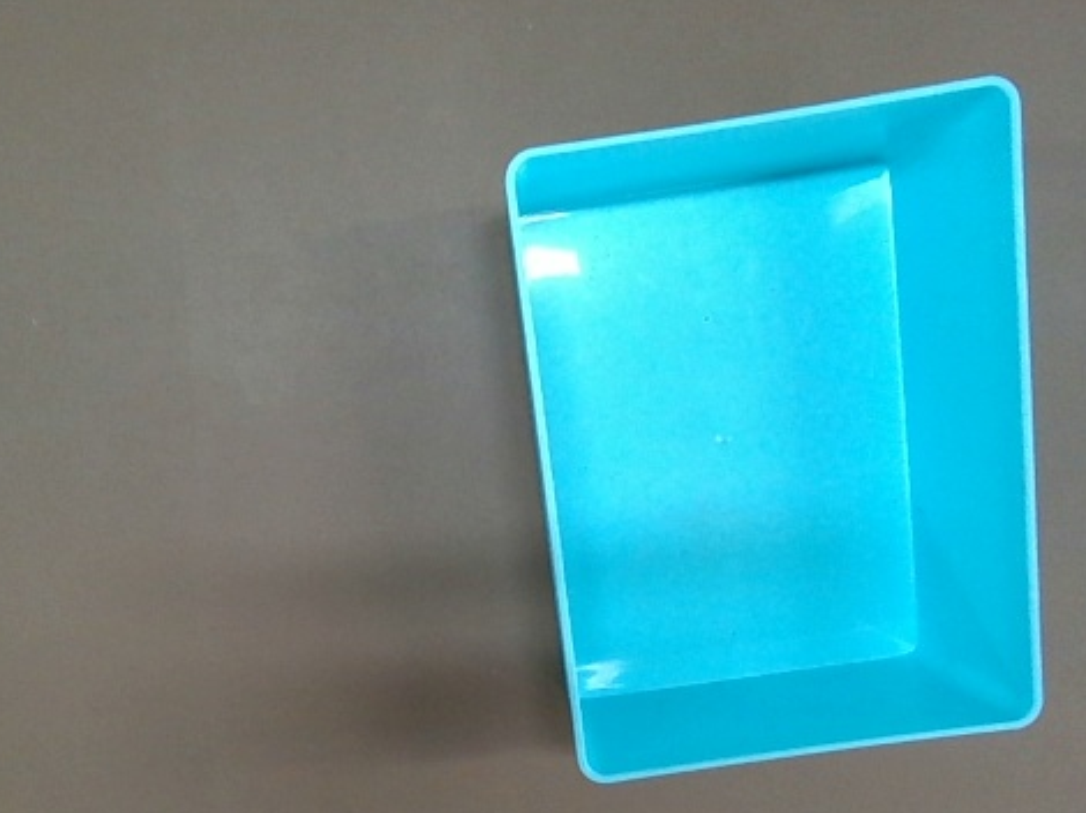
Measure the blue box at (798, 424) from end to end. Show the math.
Physical size ≈ 31.9 cm
Endpoints: (758, 117), (840, 747)
Size in the image = sqrt((840 - 758)^2 + (747 - 117)^2) = 635 px
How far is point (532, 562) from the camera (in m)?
0.552
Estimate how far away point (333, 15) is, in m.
0.505
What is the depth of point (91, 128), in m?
0.518
